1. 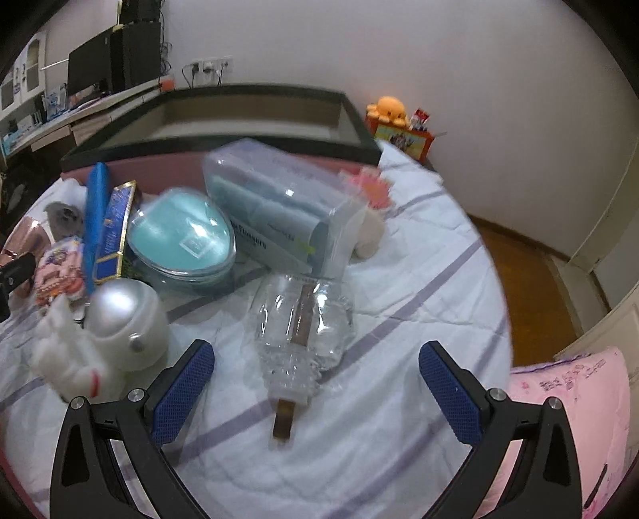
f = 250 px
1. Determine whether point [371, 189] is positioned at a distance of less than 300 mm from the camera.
yes
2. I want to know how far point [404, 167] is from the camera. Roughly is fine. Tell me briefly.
Roughly 262 mm.
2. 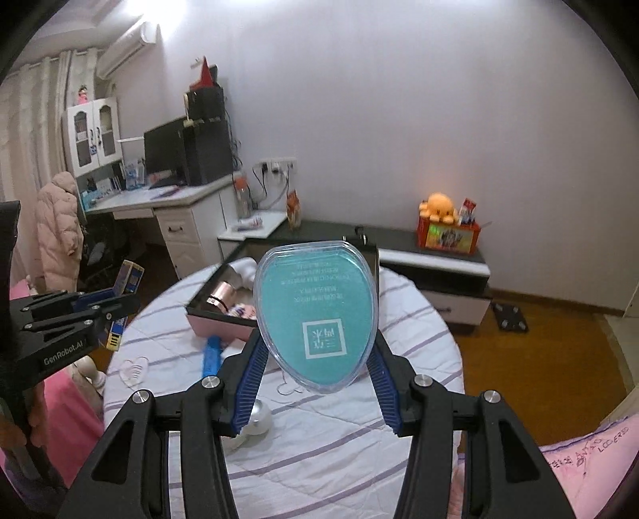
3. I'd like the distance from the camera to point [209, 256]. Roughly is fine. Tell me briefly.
1294 mm, roughly.
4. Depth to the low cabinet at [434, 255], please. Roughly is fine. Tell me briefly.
Close to 1127 mm.
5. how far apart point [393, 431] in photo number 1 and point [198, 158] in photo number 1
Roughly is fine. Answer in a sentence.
I'd say 197 mm.
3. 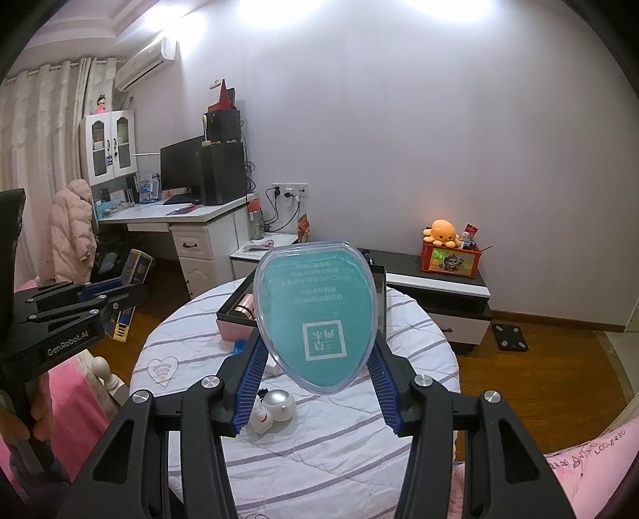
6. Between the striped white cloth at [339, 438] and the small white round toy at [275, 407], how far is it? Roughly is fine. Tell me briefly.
About 88 mm, straight-line.
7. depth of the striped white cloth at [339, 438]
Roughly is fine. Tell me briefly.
Somewhere near 250 mm.
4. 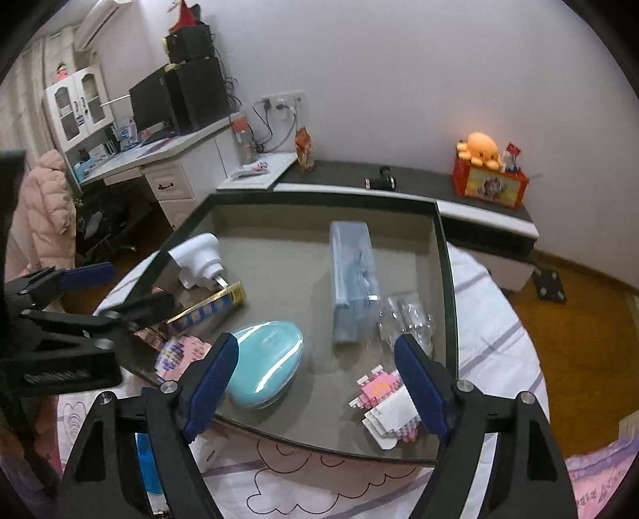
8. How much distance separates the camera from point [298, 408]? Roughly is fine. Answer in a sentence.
It's roughly 163 mm from the lens.
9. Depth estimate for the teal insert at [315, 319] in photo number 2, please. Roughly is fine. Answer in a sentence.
The camera is 93 mm from the teal insert at [315, 319] in photo number 2.
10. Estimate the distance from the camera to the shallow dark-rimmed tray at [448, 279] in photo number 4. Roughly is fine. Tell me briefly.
166 mm, roughly.
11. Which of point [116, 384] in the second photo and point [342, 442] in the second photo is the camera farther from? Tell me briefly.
Probably point [116, 384] in the second photo.
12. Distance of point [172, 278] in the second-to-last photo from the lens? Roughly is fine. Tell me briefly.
2033 mm from the camera.
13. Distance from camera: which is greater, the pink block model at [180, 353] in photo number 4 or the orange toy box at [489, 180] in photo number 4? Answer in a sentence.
The orange toy box is more distant.
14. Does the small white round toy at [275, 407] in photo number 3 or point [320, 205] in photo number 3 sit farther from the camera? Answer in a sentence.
The farther one is point [320, 205] in photo number 3.
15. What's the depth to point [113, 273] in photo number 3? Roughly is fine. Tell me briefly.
Depth: 1443 mm.
